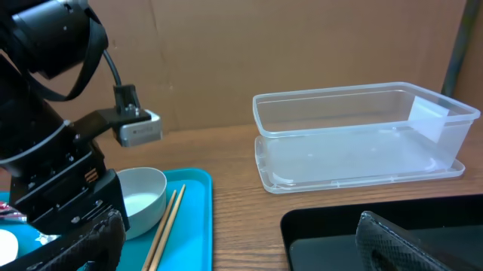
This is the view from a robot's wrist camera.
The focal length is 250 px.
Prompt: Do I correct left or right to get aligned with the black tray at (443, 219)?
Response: right

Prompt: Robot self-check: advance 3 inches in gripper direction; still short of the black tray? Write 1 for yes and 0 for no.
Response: 1

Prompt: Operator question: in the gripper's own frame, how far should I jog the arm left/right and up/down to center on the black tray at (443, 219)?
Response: right 9.8 inches / down 5.8 inches

